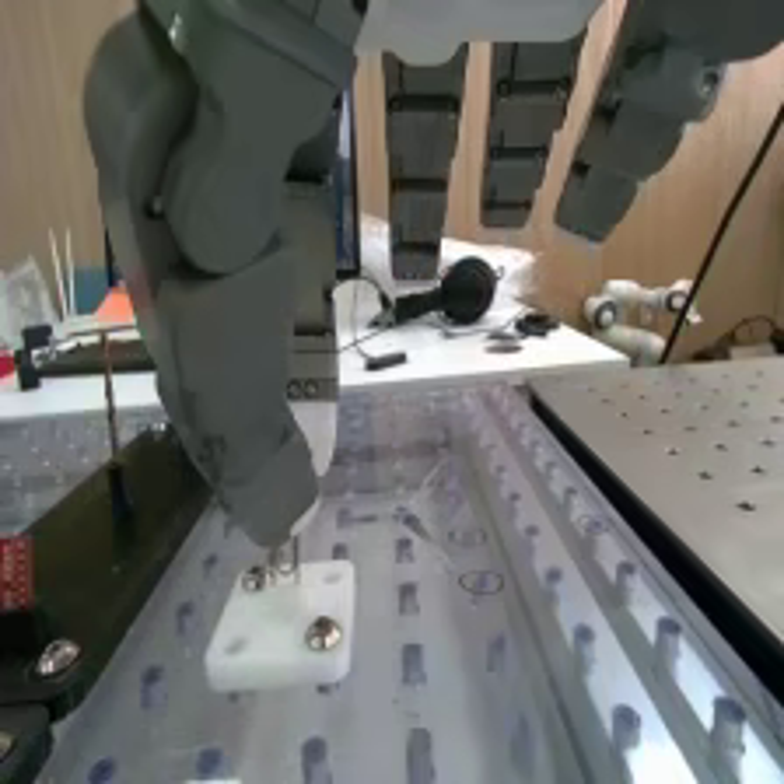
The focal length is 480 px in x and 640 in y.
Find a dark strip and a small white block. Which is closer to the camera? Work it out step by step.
Dark strip: at (131, 561), depth ≈ 17.2 cm
Small white block: at (264, 656), depth ≈ 13.1 cm
Comparison: 13.1 < 17.2
Answer: small white block
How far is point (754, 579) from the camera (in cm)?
15.6
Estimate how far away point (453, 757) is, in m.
0.11
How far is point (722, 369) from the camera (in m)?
0.36
